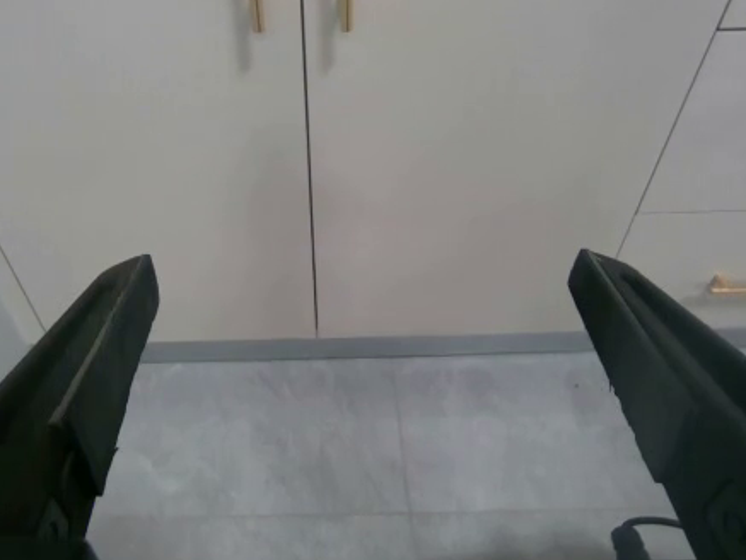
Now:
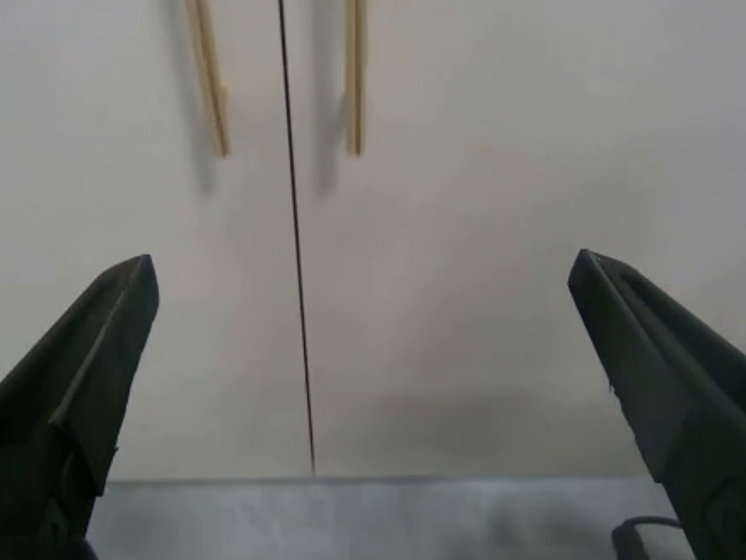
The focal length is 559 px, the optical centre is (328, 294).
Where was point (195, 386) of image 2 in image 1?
[229, 233]
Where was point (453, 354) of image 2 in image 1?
[419, 207]
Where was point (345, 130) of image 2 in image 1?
[340, 13]
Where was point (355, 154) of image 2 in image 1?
[346, 31]
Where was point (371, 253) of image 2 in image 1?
[357, 114]
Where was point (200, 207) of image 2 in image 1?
[243, 74]
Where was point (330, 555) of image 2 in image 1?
[328, 407]
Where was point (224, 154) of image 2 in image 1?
[259, 32]
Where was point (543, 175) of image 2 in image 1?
[470, 52]
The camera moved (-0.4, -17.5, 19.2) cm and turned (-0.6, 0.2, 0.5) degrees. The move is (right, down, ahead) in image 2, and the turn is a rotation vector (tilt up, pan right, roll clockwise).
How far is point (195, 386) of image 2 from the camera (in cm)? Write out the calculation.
Match in image 1: (229, 233)
Lens distortion: small
Corrected for the turn = (229, 233) rotated by (0.6, -0.2, -0.5) degrees = (226, 228)
Disparity in y = 228 - 386 = -158 px
Pixels from centre = 228 - 294 = -66 px
Depth = (focal length · move down - pixels from centre · move ahead) / disparity = (559 · (-17.5) - (-66) · 19.2) / (-158) = (-9782.5 - (-1267.2)) / (-158) = -8515.3 / (-158) = 53.9 cm
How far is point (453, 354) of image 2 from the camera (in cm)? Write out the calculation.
Match in image 1: (419, 207)
Lens distortion: small
Corrected for the turn = (419, 207) rotated by (0.6, -0.2, -0.5) degrees = (416, 200)
Disparity in y = 200 - 354 = -154 px
Pixels from centre = 200 - 294 = -94 px
Depth = (focal length · move down - pixels from centre · move ahead) / disparity = (559 · (-17.5) - (-94) · 19.2) / (-154) = (-9782.5 - (-1804.8)) / (-154) = -7977.7 / (-154) = 51.8 cm
